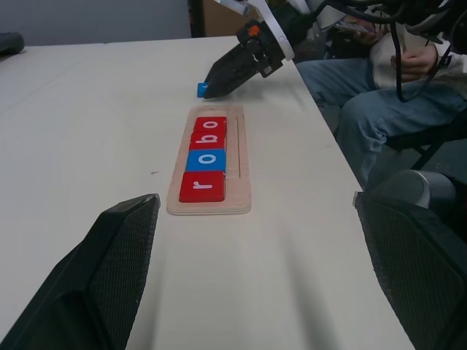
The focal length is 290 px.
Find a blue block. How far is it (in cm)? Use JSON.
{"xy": [201, 160], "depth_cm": 24.8}
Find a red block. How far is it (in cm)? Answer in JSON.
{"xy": [201, 186], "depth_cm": 22.0}
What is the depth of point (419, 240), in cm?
7.0
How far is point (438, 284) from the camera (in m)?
0.063
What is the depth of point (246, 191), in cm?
22.0
